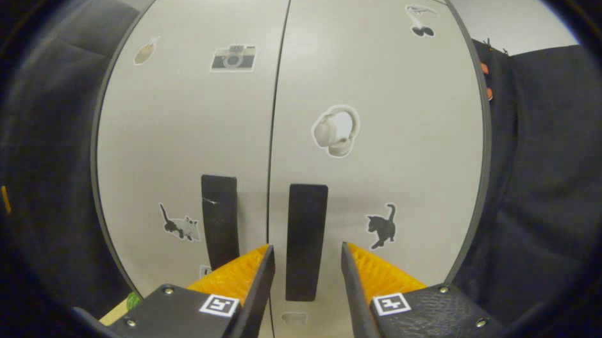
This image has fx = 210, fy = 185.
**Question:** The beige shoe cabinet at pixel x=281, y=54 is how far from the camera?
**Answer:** 6.9 in

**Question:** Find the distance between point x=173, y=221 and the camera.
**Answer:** 7.5 in

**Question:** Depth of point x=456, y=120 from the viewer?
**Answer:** 7.1 in

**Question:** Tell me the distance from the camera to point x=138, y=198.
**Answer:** 7.4 in

